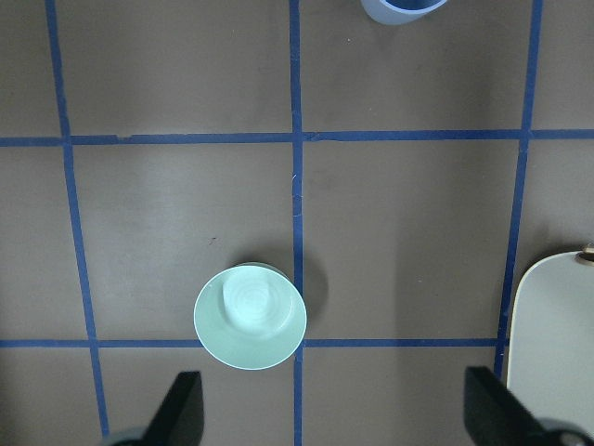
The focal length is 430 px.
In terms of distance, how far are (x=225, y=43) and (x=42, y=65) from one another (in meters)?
0.191

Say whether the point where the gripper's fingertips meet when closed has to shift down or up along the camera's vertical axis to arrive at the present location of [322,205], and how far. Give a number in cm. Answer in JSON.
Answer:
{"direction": "up", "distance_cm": 7.6}

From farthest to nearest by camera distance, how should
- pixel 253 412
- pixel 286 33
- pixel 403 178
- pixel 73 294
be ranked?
pixel 253 412
pixel 73 294
pixel 403 178
pixel 286 33

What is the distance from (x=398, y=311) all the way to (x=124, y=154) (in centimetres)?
35.1

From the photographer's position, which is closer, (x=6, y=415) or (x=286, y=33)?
(x=286, y=33)

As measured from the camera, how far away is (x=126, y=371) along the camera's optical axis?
0.525 metres

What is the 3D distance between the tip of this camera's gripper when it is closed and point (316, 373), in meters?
0.380

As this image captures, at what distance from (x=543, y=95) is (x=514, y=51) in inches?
2.13

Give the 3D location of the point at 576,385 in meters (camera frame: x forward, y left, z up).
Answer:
(0.511, -0.331, -0.193)

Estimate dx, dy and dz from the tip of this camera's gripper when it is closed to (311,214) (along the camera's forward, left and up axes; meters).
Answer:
(0.314, -0.002, 0.067)

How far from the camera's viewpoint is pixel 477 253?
48.1 cm

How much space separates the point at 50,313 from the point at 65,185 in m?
0.157

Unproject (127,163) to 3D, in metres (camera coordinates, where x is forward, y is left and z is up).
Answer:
(0.464, 0.184, 0.063)

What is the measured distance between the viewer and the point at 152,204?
0.474m

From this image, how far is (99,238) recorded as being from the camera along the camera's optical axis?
485 millimetres

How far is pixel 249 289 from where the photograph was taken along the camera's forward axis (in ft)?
1.621

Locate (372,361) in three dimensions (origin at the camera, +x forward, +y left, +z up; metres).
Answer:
(0.515, -0.088, -0.166)

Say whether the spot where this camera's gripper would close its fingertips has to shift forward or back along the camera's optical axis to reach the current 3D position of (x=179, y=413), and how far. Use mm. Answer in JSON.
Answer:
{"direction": "back", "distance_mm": 42}

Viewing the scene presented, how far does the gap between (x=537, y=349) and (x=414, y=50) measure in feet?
1.198

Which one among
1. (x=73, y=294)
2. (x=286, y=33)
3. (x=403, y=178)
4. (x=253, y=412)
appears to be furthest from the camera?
(x=253, y=412)

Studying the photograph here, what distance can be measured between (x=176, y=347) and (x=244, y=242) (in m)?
0.156

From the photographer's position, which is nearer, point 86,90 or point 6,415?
point 86,90

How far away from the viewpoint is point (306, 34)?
43.0 centimetres

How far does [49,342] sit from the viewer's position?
51.7cm

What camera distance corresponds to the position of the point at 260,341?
0.504 meters

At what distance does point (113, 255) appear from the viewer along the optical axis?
1.605 feet
